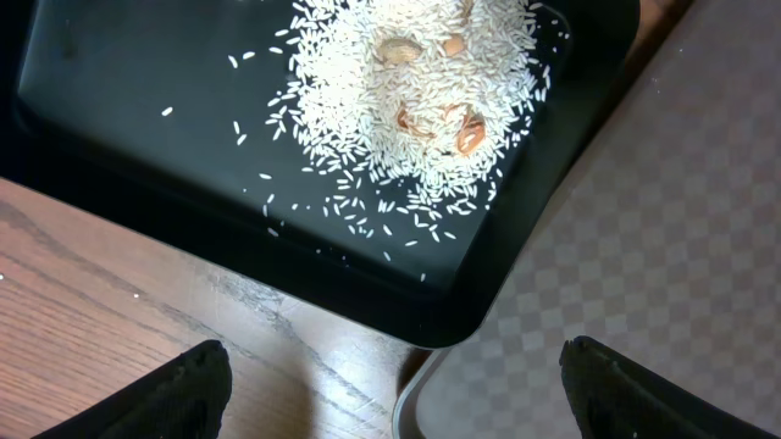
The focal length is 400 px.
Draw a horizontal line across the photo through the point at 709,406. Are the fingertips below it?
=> No.
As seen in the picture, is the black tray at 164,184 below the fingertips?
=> No.
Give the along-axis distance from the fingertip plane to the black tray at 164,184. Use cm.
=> The black tray at 164,184: 12.5 cm.
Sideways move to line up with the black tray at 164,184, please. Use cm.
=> Maybe 12.1 cm to the left.
